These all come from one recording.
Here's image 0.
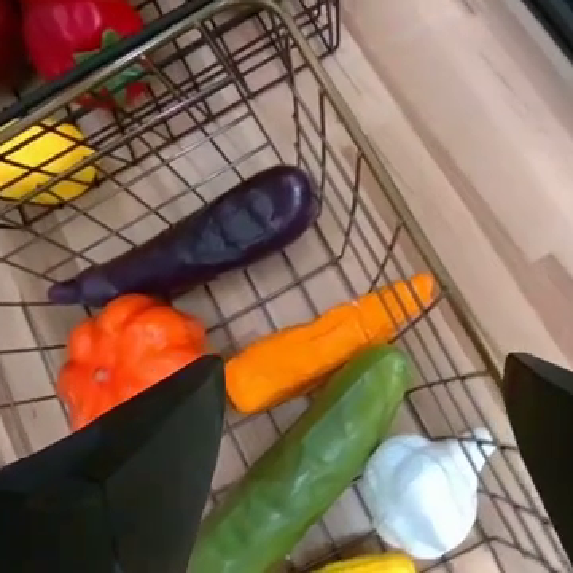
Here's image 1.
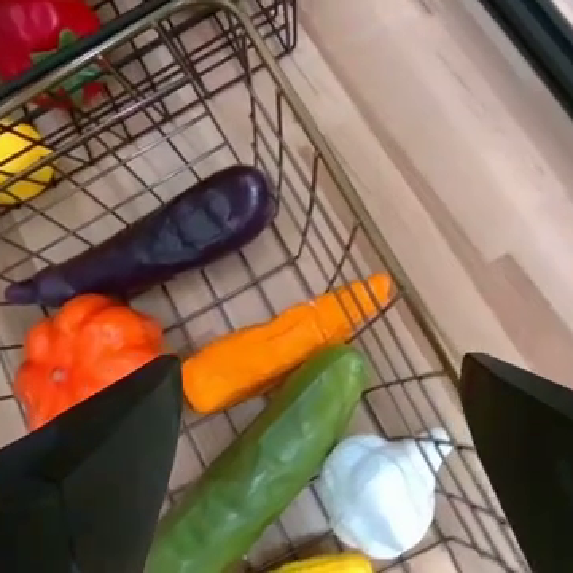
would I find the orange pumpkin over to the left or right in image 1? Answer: left
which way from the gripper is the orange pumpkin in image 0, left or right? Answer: left
